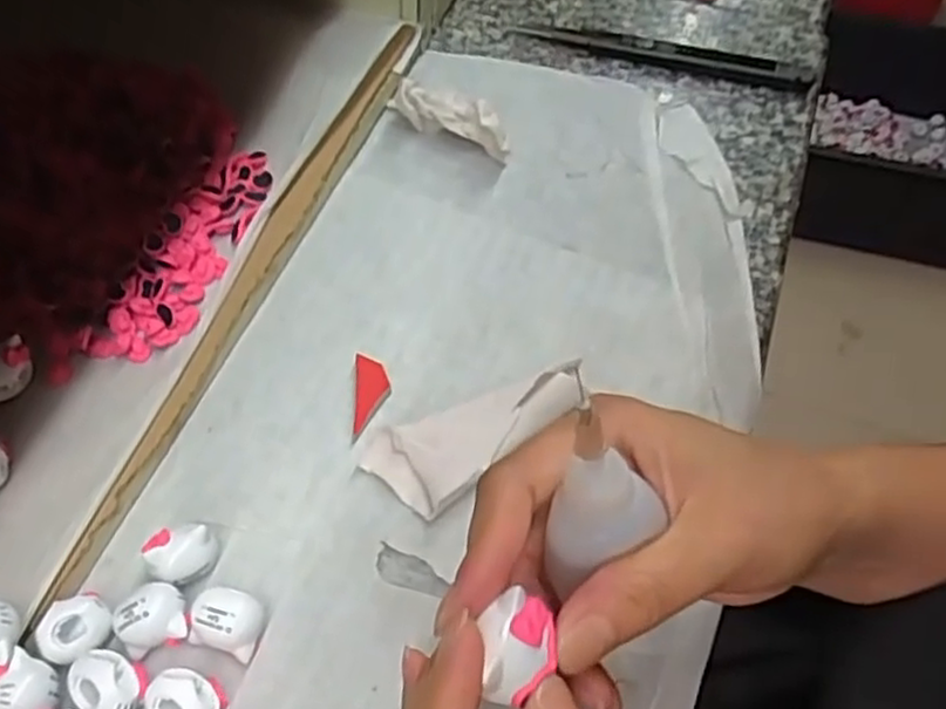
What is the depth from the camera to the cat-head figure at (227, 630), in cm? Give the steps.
Opposite edges: (190, 606), (261, 635)
Actual span parallel to the image plane ≈ 2.7 cm
Apparent span = √((261 - 190)² + (635 - 606)²) = 77 px
Focal length ≈ 820 px
Depth = focal length × actual span / apparent span = 820 × 2.7 / 77 = 28.8 cm
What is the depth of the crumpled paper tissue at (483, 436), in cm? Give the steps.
Opposite edges: (361, 469), (586, 392)
Actual span parallel to the image plane ≈ 9.4 cm
Apparent span = √((586 - 361)² + (469 - 392)²) = 238 px
Depth = focal length × actual span / apparent span = 820 × 9.4 / 238 = 32.4 cm
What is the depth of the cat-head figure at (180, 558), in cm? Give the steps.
Opposite edges: (140, 552), (220, 552)
Actual span parallel to the image plane ≈ 2.9 cm
Apparent span = 220 - 140 = 80 px
Depth = focal length × actual span / apparent span = 820 × 2.9 / 80 = 29.7 cm
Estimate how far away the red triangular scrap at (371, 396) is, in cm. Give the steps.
Opposite edges: (360, 353), (357, 438)
Actual span parallel to the image plane ≈ 3.6 cm
Apparent span = √((360 - 357)² + (438 - 353)²) = 85 px
Depth = focal length × actual span / apparent span = 820 × 3.6 / 85 = 34.7 cm
